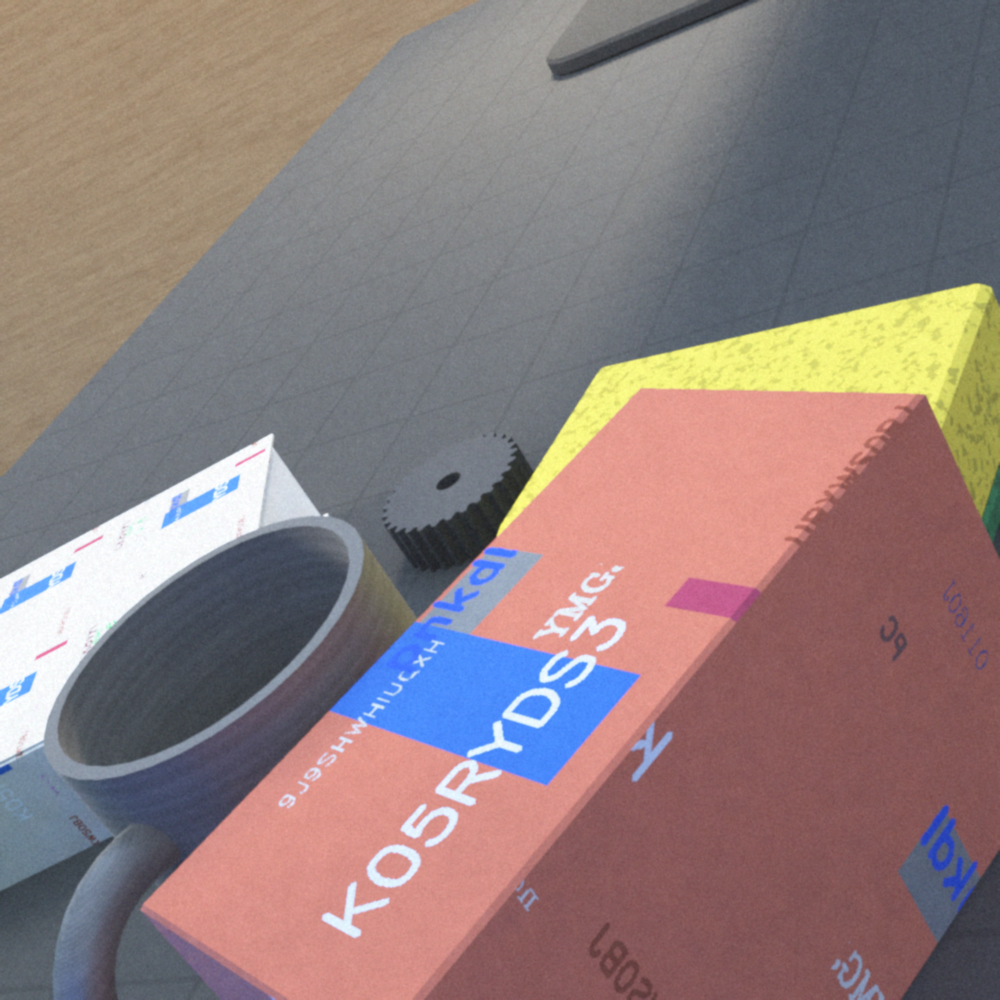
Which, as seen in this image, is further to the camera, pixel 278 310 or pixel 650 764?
pixel 278 310

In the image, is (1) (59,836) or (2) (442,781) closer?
(2) (442,781)

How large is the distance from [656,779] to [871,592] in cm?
4.9

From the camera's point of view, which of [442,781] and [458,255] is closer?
[442,781]

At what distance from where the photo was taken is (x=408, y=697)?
9.42 inches

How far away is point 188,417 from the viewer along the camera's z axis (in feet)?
2.165

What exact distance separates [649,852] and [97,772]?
101 millimetres

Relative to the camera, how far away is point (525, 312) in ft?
1.841

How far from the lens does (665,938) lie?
0.687ft

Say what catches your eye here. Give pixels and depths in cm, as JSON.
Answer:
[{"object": "gear", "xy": [456, 501], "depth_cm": 43.0}]

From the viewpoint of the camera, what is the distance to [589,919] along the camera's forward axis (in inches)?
7.89

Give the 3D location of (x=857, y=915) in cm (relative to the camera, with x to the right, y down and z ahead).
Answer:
(5.5, 6.4, 23.5)

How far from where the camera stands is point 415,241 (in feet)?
2.293

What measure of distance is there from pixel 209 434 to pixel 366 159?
29.8 cm

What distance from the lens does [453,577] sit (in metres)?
0.429

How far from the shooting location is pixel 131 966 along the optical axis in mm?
357

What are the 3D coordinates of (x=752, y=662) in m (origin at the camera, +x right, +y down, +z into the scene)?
(0.036, 0.023, 0.216)

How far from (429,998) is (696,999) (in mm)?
47
